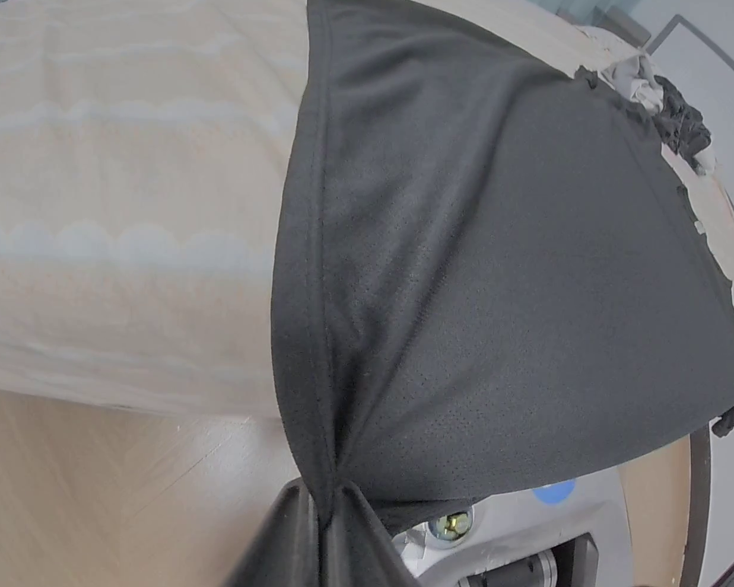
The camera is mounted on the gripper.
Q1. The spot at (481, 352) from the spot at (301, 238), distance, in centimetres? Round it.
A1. about 9 cm

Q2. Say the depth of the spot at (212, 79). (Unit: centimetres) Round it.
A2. about 14 cm

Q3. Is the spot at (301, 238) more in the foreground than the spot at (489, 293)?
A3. yep

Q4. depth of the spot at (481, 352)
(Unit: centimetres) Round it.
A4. about 13 cm

